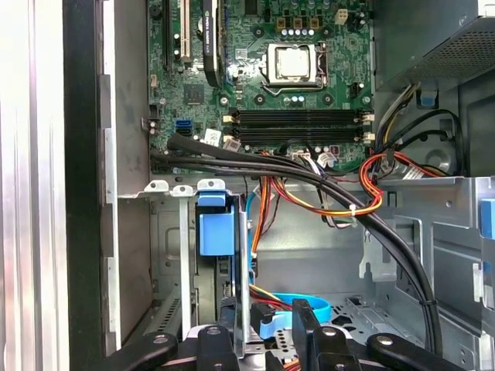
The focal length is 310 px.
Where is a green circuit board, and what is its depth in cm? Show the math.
Location: (181, 94)
Endpoints: (149, 76), (369, 69)
Size in the image = √((369 − 149)² + (76 − 69)²) = 220 px
Physical size ≈ 24.3 cm
Distance from the camera = focal length × physical size ÷ size in the image = 310 × 24.3 ÷ 220 = 34.2 cm
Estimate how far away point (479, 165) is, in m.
0.324
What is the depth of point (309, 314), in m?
0.129
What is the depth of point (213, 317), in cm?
19.7
